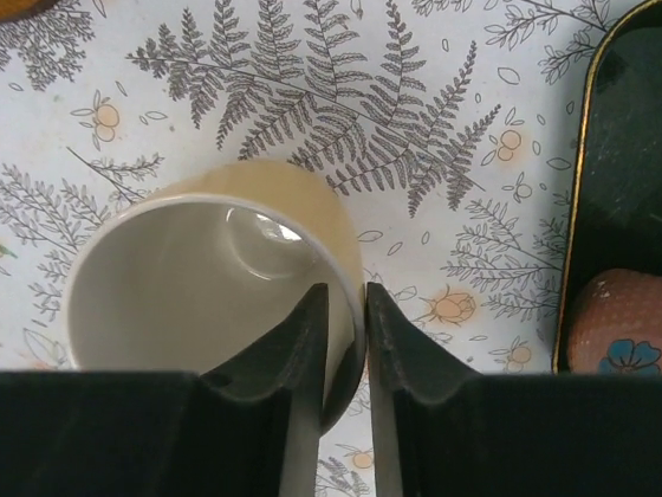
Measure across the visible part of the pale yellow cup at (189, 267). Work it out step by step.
Physical span: about 7.2 cm
Opposite edges: (86, 242), (362, 310)
Apparent span = sqrt((362 - 86)^2 + (310 - 242)^2) = 284 px
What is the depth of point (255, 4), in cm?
18.7
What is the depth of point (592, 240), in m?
0.210
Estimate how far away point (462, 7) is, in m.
0.186
